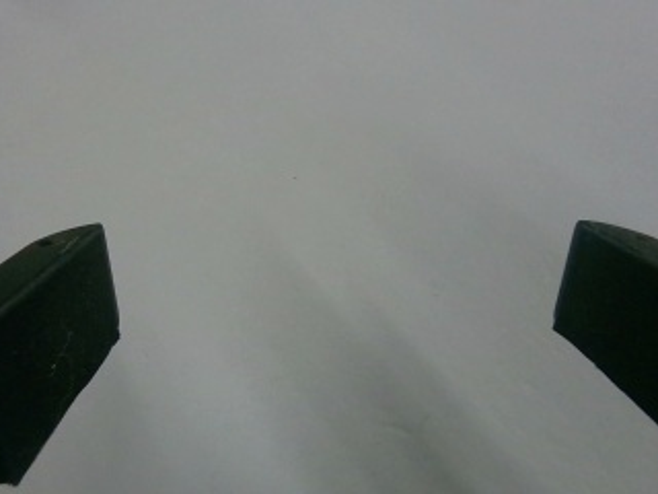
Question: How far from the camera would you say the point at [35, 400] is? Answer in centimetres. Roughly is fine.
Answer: 6

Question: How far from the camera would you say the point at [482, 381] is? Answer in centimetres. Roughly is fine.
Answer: 14

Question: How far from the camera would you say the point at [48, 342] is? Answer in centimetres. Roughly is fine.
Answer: 7

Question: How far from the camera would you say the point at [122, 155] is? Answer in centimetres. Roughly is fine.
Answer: 19

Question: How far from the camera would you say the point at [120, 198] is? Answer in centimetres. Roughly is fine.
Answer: 18

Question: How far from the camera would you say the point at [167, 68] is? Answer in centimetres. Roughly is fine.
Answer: 21

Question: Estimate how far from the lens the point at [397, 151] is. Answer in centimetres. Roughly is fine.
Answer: 19

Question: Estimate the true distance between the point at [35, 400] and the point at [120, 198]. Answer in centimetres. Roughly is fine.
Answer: 13

